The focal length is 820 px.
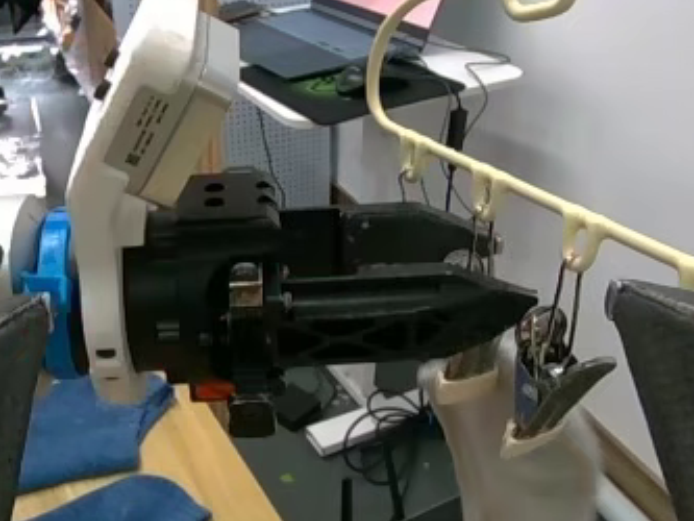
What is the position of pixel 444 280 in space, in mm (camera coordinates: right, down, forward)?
(27, 5, 236)

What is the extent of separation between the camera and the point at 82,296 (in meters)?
0.214

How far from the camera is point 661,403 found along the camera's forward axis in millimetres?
101

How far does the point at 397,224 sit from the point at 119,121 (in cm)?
10.5

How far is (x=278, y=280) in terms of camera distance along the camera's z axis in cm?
22.6

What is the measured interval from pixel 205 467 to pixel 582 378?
28.6 centimetres

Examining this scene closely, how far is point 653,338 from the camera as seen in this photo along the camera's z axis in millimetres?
102

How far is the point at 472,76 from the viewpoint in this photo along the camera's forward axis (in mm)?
1179

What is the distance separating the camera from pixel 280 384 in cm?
23.7

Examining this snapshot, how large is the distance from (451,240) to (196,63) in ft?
0.374

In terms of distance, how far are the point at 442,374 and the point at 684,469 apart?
0.571ft

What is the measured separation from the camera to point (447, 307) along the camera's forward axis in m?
0.232

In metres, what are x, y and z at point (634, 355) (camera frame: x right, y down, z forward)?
(0.036, 0.012, 0.108)

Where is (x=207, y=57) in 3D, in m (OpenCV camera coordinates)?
(-0.033, -0.048, 0.188)

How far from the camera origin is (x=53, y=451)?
46.4 centimetres

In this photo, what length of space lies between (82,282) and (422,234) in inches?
4.32

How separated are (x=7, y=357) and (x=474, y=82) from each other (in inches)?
44.19

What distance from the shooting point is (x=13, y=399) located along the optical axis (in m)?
0.090
